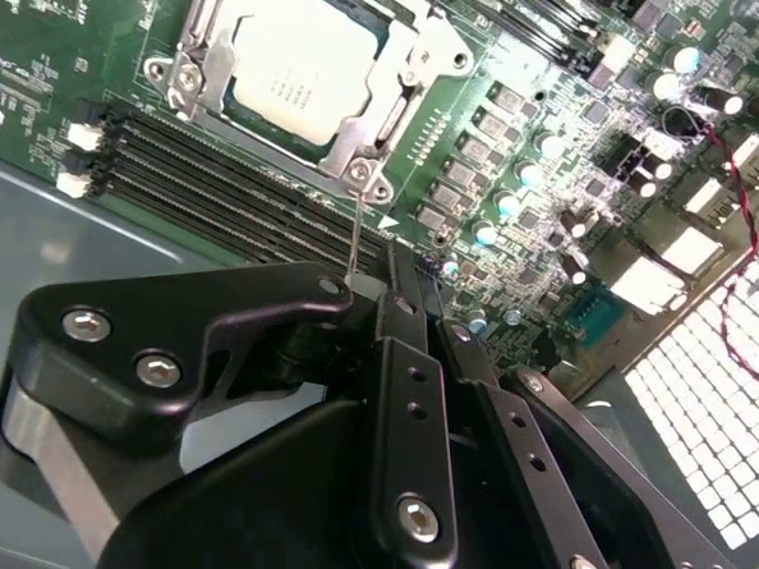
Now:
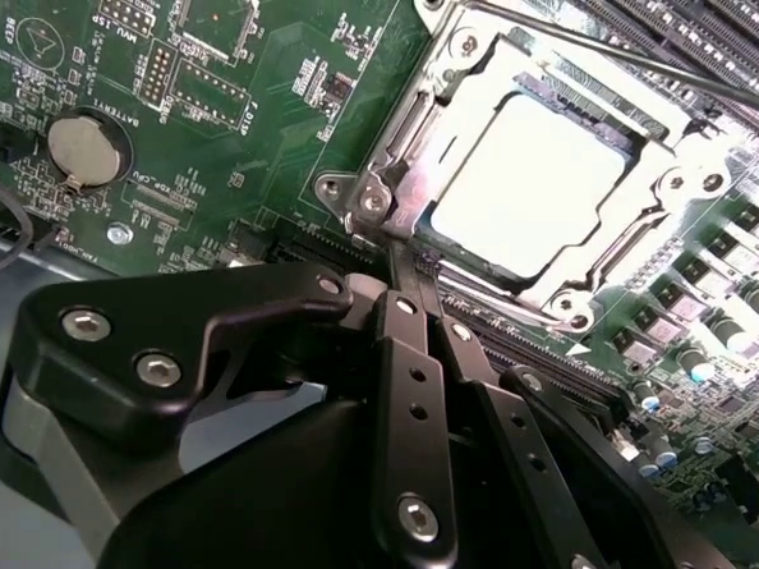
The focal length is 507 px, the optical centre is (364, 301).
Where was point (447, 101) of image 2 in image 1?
out of view
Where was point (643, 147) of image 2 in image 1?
[389, 25]
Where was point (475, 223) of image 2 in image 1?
[269, 95]
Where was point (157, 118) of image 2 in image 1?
[10, 8]
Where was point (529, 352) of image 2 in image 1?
[348, 225]
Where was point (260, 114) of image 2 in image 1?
[92, 5]
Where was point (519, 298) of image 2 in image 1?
[321, 168]
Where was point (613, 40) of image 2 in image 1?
out of view
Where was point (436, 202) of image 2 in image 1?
[235, 77]
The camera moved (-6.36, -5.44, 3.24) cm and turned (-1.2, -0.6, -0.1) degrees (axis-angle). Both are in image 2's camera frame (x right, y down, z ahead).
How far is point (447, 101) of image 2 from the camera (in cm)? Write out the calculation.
Same point in image 1: out of view, so can't triangulate
Estimated depth ≈ 13.0 cm
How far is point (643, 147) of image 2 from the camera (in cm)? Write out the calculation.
Same point in image 1: (389, 25)
Lens distortion: small
With the camera's turn undone = (389, 25) rotated by (1.2, 0.6, 0.1) degrees = (395, 11)
Disparity in x = 395 − 643 = -248 px
Pixels from centre = 395 − 364 = 31 px
Depth = (focal length × move right − pixels from centre × move ahead) / disparity = (507 × (-6.36) − 31 × 3.24) / (-248) = (-3224.52 − 100.44) / (-248) = -3324.96 / (-248) = 13.4 cm
